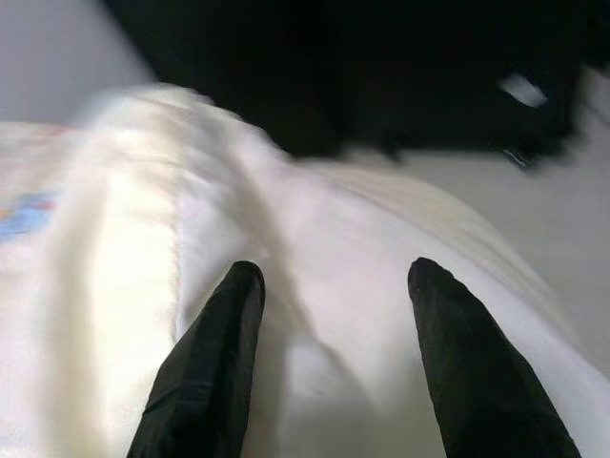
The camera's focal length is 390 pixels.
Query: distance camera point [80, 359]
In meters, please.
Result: 0.10 m
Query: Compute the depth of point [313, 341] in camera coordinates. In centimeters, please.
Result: 11 cm
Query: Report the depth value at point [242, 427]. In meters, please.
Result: 0.07 m
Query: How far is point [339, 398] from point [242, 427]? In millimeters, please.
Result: 30 mm
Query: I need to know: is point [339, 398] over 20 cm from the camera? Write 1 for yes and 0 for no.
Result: 0
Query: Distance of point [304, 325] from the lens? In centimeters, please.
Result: 11 cm
